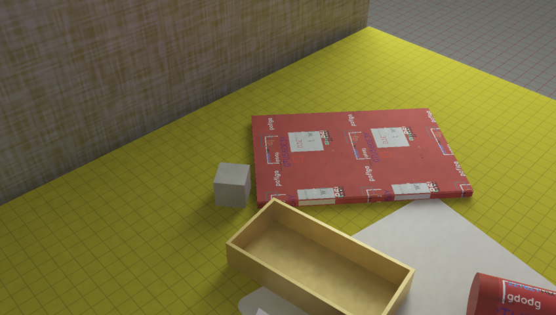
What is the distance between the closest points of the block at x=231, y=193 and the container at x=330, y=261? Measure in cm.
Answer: 3 centimetres
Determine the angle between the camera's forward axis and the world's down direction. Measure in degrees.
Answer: 51 degrees
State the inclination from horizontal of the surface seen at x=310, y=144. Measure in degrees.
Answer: 0 degrees
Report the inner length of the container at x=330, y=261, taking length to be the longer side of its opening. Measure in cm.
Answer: 15 centimetres
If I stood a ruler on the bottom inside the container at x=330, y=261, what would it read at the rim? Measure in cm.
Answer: 3 centimetres
